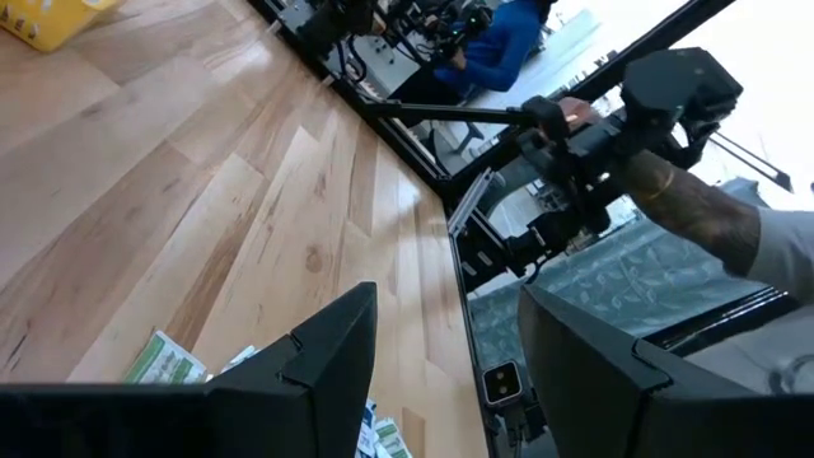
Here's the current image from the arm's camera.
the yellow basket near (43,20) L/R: Left
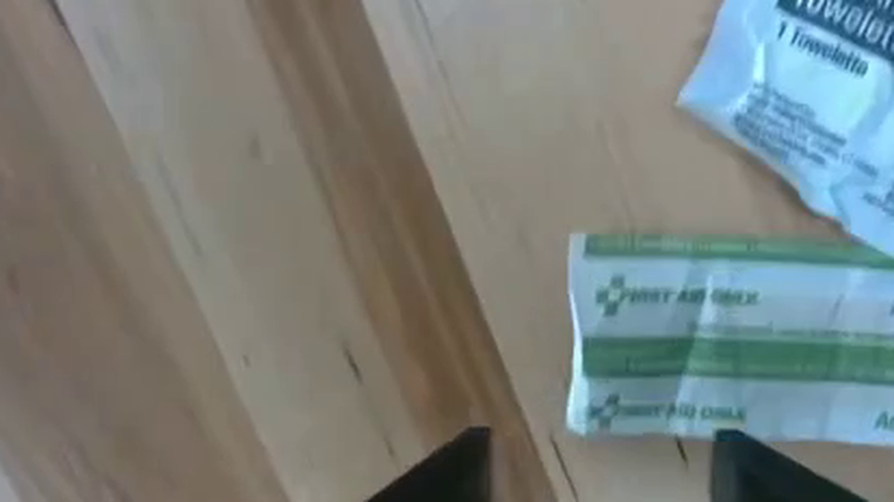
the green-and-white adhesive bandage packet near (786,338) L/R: Right
